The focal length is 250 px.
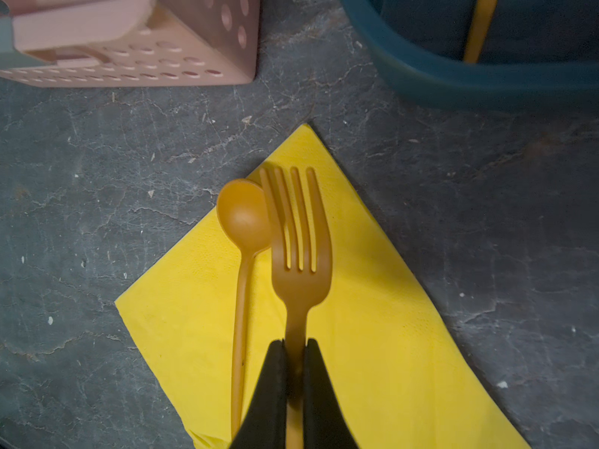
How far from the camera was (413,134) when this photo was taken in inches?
5.13

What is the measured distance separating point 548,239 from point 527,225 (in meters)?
0.01

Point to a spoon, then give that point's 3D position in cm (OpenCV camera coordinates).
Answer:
(244, 222), at (-3.3, -0.2, 14.8)

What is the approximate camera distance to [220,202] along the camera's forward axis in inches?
5.85

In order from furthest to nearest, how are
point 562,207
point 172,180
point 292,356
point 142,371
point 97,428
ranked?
1. point 97,428
2. point 142,371
3. point 172,180
4. point 562,207
5. point 292,356

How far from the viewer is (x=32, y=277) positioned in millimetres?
233

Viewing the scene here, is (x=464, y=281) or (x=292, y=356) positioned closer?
(x=292, y=356)

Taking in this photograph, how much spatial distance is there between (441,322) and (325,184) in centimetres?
9.3

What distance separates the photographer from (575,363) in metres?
0.12

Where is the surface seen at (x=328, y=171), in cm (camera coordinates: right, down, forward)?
(1.7, -2.9, 14.3)

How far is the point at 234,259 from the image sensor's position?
167mm

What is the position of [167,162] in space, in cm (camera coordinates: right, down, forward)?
(-9.3, -4.2, 17.5)

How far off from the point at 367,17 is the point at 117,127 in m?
0.19

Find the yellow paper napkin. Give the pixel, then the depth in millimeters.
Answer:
(370, 311), 146 millimeters

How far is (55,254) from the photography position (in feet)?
0.72

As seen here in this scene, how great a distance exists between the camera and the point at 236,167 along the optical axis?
0.16 meters

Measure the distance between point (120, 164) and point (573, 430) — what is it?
0.31m

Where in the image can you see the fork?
(300, 253)

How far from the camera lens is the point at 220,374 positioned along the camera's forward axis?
18.1cm

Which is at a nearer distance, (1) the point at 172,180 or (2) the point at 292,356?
(2) the point at 292,356
